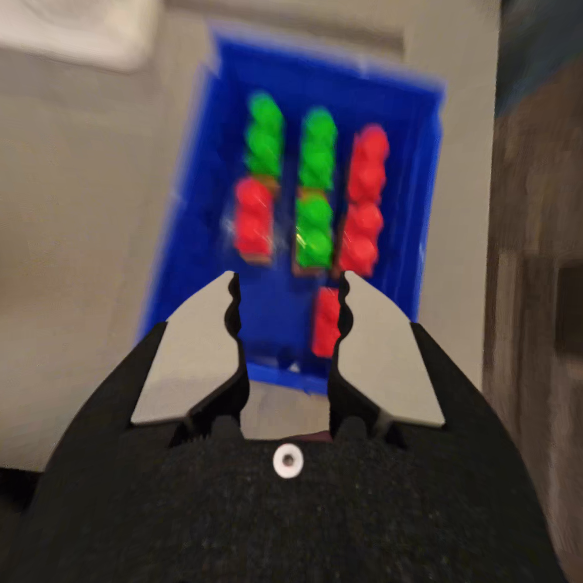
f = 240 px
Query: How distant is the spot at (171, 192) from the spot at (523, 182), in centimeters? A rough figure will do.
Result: 152
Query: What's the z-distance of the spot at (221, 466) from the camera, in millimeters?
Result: 48
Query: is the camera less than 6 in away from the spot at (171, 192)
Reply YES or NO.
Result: NO
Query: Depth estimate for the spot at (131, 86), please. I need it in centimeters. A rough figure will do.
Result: 31
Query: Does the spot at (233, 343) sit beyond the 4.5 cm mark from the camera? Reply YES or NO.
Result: YES
